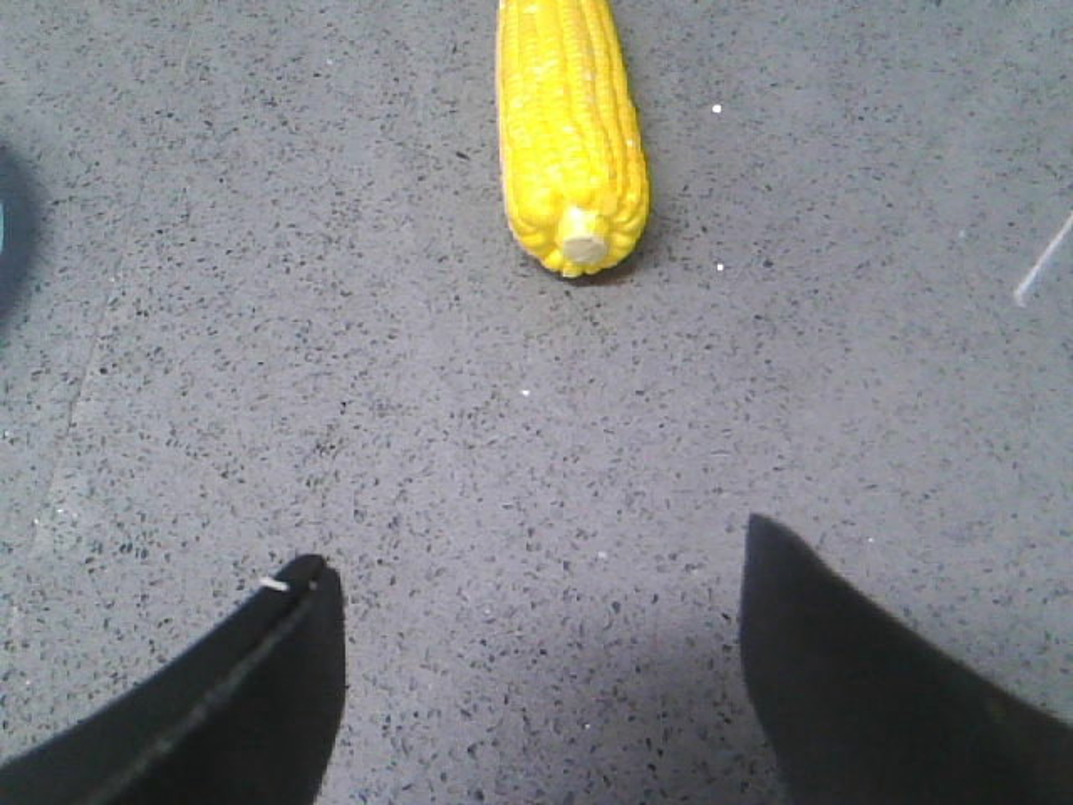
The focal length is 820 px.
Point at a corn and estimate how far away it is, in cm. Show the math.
Position in the image: (572, 158)
Endpoints: (500, 142), (637, 128)
Size in pixels = sqrt((637 - 500)^2 + (142 - 128)^2) = 138 px
Actual size: about 4.7 cm
Depth = focal length * actual size / size in pixels = 820 * 4.7 / 138 = 27.9 cm
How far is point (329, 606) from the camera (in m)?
0.108
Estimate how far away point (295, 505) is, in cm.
25.6
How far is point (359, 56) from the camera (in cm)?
36.1
